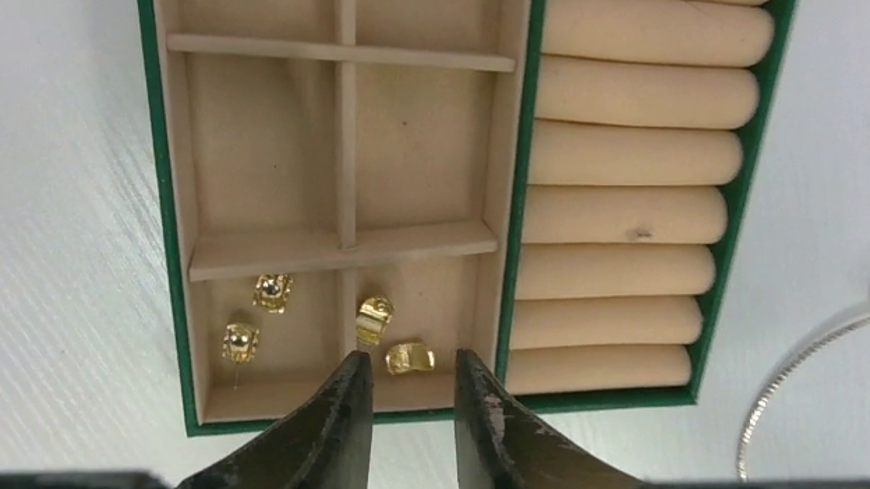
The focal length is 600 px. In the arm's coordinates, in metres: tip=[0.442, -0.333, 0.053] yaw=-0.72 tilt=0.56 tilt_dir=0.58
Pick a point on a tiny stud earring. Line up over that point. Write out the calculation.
Tiny stud earring: pixel (272, 289)
Spot straight below the gripper: (395, 316)
Gap right in the image ≈ -0.034 m
Gap up in the image ≈ 0.011 m
Image right, in the arm's axes = (cos(yaw), sin(yaw)) = (cos(-0.72), sin(-0.72)) = (0.752, -0.659)
Image up, in the arm's axes = (-sin(yaw), cos(yaw)) = (0.659, 0.752)
Move = gap right · image right + gap up · image up = -0.034 · (0.752, -0.659) + 0.011 · (0.659, 0.752) = (-0.018, 0.031) m
Goal = tip + move = (0.442, -0.333) + (-0.018, 0.031) = (0.424, -0.302) m
Length of the move = √((-0.018)² + 0.031²) = 0.036 m
Lined up before the move (within 0.02 m)? 0.036 ≥ 0.02, so no
